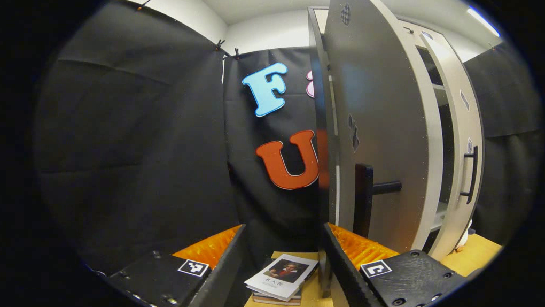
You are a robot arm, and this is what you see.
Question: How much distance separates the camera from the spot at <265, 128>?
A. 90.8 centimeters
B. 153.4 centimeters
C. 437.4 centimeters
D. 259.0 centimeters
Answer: A. 90.8 centimeters

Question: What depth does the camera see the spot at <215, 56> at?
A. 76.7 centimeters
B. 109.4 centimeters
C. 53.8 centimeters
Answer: A. 76.7 centimeters

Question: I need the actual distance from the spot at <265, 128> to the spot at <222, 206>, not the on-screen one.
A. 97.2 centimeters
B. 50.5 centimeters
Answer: B. 50.5 centimeters

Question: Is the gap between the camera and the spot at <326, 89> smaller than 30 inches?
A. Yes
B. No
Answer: A. Yes

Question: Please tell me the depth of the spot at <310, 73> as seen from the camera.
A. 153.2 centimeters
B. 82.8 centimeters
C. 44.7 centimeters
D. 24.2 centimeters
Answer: B. 82.8 centimeters

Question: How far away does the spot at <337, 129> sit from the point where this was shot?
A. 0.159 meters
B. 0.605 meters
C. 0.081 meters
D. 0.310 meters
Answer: D. 0.310 meters

